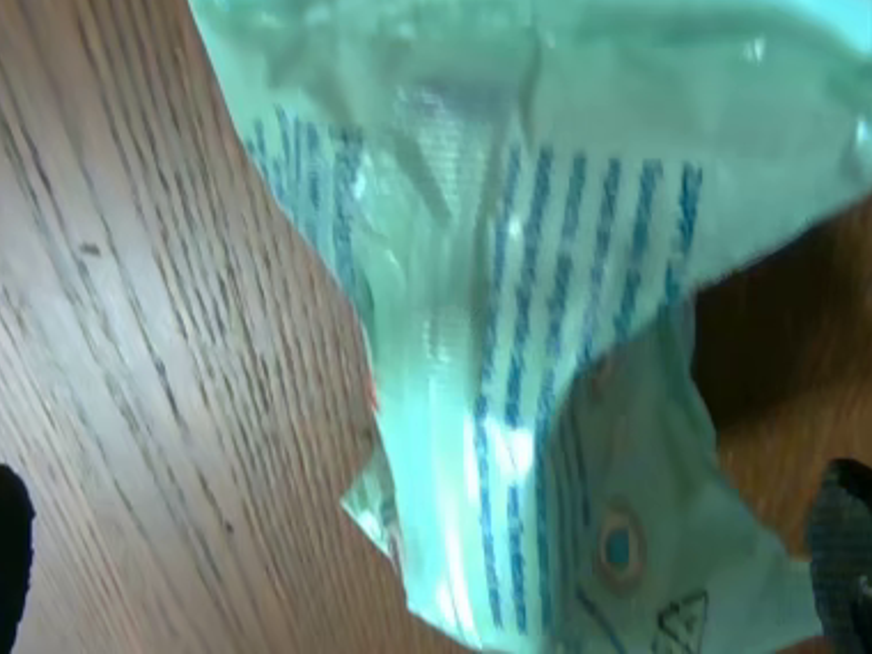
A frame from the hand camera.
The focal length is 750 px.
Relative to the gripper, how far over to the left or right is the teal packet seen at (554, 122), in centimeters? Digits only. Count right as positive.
1.1

